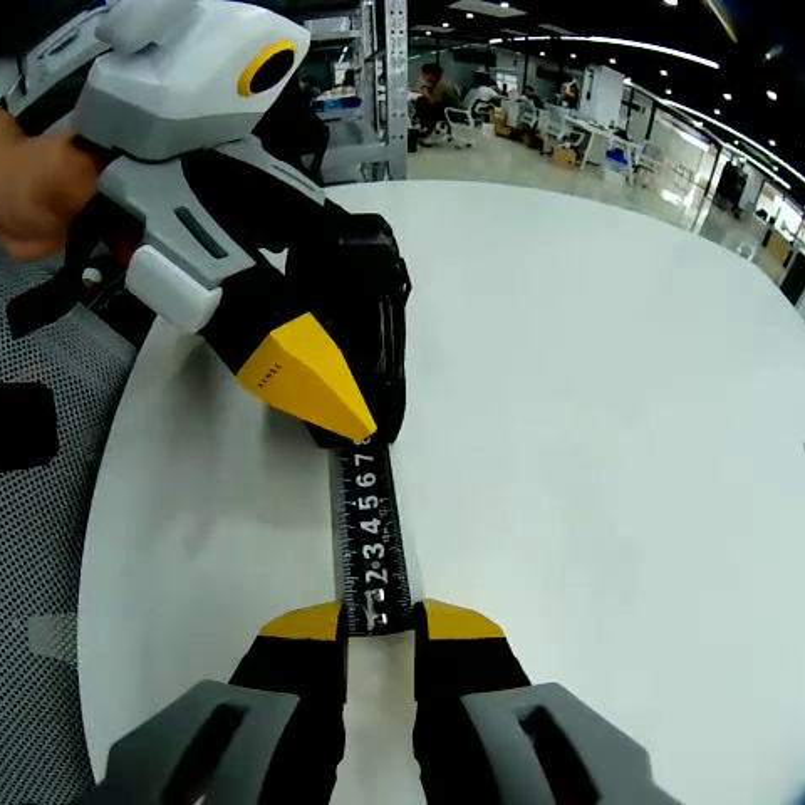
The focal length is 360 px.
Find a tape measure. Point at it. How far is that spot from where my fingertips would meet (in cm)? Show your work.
Where the fingertips would meet: at (393, 587), depth: about 12.5 cm
Tape measure: at (374, 591), depth: about 11.0 cm
Forward = object depth - fingertip depth = 11.0 - 12.5 = -1.5 cm
Right of the fingertips: about -0.7 cm
Down from the fingertips: about -0.6 cm
Total distance = sqrt(forward^2 + right^2 + down^2) = sqrt((-1.5)^2 + (-0.7)^2 + (-0.6)^2) = 1.8 cm
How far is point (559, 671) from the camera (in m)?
0.11
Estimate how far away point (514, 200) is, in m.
0.35
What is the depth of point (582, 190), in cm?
217.2
